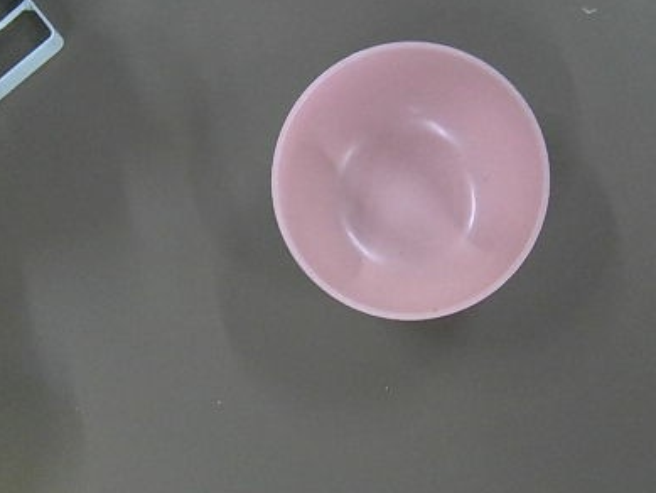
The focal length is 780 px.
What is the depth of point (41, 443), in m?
0.424
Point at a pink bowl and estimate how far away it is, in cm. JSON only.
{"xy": [410, 167], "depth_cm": 43.2}
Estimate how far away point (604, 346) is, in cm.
42.3
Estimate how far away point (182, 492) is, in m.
0.419
